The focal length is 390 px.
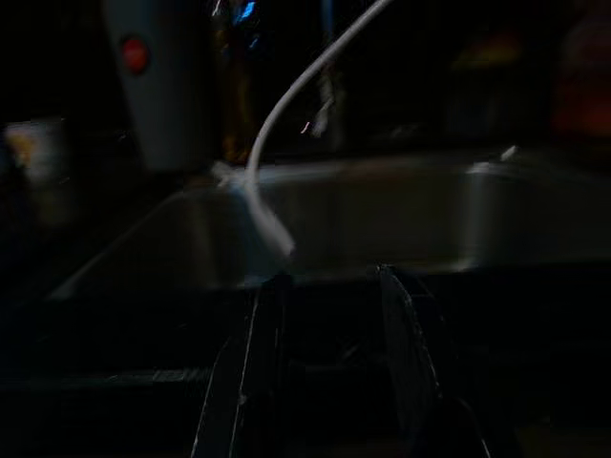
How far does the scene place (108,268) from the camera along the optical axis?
373 mm

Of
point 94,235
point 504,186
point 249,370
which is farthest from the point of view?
point 504,186

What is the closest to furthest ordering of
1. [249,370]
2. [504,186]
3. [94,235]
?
[249,370], [94,235], [504,186]

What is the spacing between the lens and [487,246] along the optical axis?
56.5 centimetres

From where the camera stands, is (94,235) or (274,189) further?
(274,189)

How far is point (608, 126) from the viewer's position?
515mm

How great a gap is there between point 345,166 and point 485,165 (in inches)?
8.16

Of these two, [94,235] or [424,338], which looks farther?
[94,235]

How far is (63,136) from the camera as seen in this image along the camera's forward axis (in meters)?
0.649

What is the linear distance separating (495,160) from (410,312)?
0.565 metres

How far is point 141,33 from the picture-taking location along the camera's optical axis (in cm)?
51.4

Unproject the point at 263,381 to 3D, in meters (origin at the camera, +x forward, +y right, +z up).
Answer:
(0.066, -0.007, -0.027)

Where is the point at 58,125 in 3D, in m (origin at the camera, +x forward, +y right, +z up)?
(0.641, -0.409, 0.160)

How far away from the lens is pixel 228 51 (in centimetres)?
58.0

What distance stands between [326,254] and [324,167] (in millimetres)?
138

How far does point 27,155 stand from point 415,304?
2.402ft

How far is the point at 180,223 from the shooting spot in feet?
1.828

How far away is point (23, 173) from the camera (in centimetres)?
65.5

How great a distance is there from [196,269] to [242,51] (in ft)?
1.123

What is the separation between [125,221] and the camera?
17.85 inches

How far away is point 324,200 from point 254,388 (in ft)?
1.761

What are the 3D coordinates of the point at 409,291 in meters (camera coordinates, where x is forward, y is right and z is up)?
(0.091, 0.025, -0.016)

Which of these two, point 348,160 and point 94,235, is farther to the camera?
point 348,160
